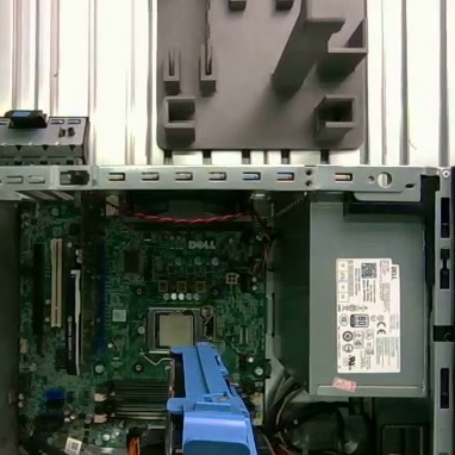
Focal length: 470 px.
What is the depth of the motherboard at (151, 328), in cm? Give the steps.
Physical size ≈ 24.0 cm
Edge pixels: (22, 327), (266, 329)
Size in pixels = √((266 − 22)² + (329 − 327)²) = 244 px
Depth = focal length × physical size ÷ size in pixels = 470 × 24.0 ÷ 244 = 46.2 cm
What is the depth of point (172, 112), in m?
0.450
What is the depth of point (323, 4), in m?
0.332
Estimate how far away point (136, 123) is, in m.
0.482
